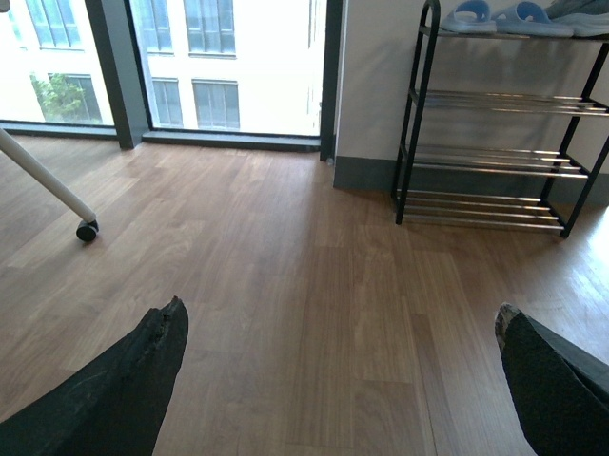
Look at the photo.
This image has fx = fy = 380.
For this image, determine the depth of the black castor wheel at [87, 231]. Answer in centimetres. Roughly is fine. About 103 cm
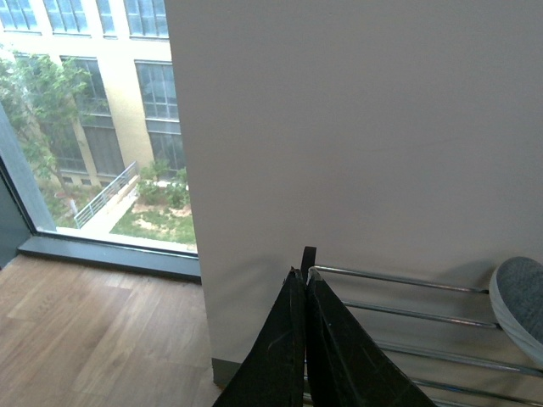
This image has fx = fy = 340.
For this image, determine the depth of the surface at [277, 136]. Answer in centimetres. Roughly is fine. About 45 cm
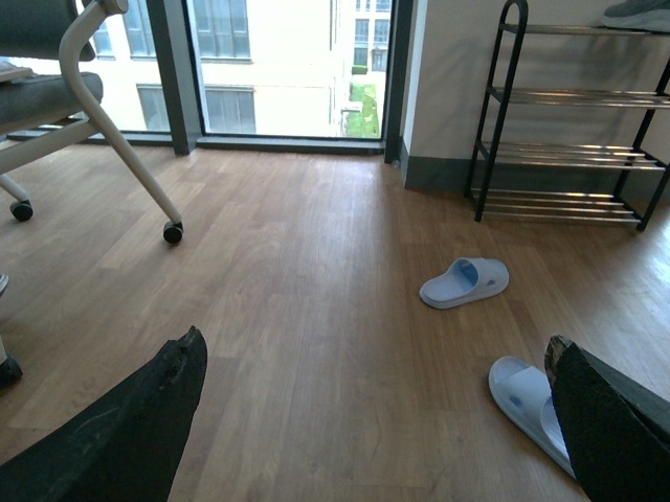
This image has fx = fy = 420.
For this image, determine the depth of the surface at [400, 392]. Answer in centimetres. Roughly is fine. About 70 cm
